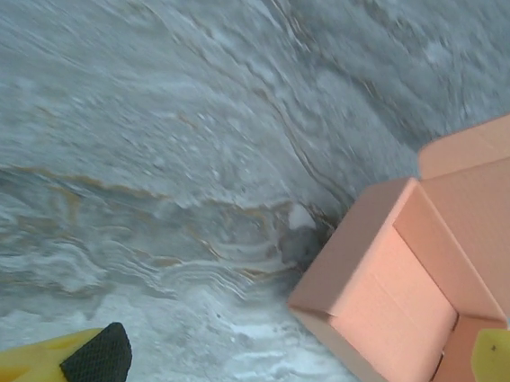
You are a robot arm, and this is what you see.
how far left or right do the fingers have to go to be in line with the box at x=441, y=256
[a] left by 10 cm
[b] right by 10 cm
[b] right by 10 cm

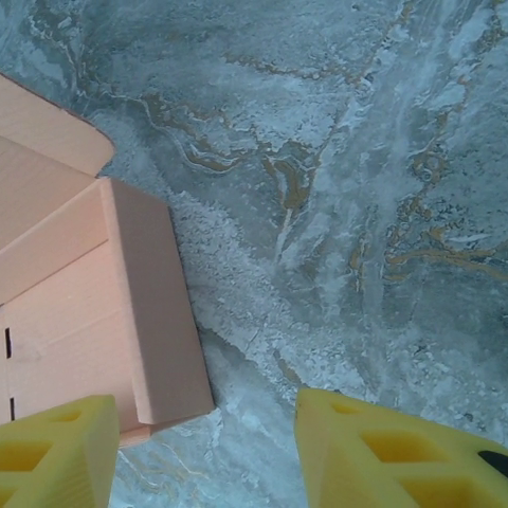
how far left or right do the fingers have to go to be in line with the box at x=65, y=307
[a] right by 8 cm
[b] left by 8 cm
[b] left by 8 cm

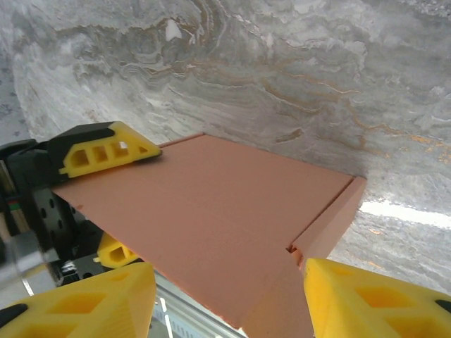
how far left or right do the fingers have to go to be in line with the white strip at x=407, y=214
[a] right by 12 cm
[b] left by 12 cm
[a] right by 12 cm

